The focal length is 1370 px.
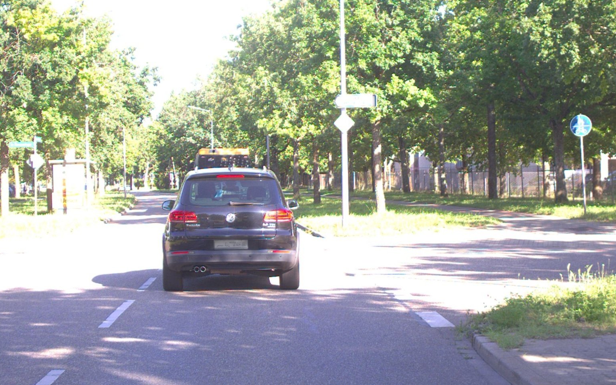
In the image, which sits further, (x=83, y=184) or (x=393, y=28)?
(x=83, y=184)

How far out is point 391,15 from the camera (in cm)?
4239

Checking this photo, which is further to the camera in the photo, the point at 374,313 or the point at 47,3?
the point at 47,3

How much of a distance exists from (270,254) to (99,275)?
598cm

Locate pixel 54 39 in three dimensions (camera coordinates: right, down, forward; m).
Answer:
(-9.29, -5.57, 50.22)

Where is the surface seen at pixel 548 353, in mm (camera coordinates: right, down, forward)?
(1994, 1328, 11431)

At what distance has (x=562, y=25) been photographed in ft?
126

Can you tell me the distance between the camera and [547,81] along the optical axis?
51642 mm

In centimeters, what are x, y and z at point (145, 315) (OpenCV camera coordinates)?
(-182, 137, 1528)

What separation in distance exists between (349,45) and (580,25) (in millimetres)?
7511

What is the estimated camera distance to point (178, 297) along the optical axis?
1769 cm

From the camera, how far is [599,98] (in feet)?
159

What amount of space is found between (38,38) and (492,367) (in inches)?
1576

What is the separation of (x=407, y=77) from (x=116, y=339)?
29.9 metres

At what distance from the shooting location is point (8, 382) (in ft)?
34.5

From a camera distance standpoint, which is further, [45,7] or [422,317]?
[45,7]

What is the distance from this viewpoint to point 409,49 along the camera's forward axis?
41.9 metres

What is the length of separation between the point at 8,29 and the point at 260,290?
32118 mm

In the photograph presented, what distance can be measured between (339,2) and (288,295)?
2533 cm

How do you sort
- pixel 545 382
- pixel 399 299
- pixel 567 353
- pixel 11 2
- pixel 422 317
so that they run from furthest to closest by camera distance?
pixel 11 2, pixel 399 299, pixel 422 317, pixel 567 353, pixel 545 382

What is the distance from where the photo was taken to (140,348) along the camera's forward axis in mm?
12361

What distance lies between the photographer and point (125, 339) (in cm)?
1304

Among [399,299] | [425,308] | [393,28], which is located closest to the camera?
[425,308]
